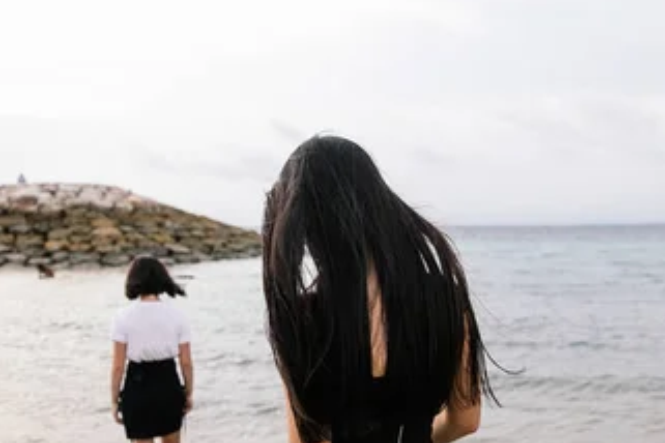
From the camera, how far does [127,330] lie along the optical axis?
532 cm

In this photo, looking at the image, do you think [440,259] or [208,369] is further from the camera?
[208,369]

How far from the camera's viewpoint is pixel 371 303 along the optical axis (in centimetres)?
184

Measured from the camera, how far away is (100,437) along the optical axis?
28.2ft

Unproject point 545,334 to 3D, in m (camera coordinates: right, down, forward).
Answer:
(5.23, 2.76, 16.83)

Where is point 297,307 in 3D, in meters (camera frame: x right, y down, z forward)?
(-0.09, 0.22, 1.81)

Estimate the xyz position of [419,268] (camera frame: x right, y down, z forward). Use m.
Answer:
(0.24, 0.13, 1.91)

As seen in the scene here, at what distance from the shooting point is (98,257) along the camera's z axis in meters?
35.9

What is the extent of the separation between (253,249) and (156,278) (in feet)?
144

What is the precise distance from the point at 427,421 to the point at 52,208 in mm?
43067

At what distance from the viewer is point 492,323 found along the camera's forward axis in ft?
64.2

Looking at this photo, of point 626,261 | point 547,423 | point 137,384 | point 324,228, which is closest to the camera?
point 324,228

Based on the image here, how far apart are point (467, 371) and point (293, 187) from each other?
76 cm

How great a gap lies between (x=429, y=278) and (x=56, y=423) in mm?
8543

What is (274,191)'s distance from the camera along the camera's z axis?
6.80ft

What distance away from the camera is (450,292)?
1.94m

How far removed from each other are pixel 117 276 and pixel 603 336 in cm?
2152

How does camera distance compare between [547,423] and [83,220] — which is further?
[83,220]

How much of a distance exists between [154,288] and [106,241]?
3402 cm

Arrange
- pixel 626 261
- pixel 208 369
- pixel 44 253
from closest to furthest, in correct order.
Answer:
pixel 208 369, pixel 44 253, pixel 626 261

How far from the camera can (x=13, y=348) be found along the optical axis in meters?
14.7

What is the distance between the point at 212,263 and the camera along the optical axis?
134 ft

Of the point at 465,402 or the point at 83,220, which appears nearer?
the point at 465,402
